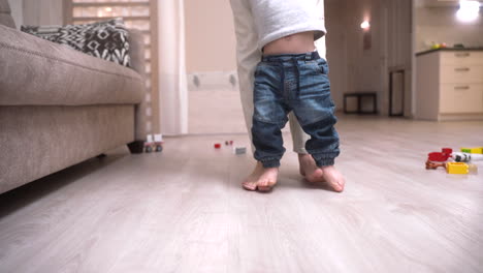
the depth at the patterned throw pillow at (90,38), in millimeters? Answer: The depth is 2454 mm.
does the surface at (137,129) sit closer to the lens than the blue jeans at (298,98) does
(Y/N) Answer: N
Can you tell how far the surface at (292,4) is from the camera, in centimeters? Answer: About 166.3 cm from the camera.
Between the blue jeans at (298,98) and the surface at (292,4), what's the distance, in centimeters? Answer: Roughly 27.7 cm in a straight line.
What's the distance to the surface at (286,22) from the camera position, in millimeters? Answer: Approximately 1659 mm.
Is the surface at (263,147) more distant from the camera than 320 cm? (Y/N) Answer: N
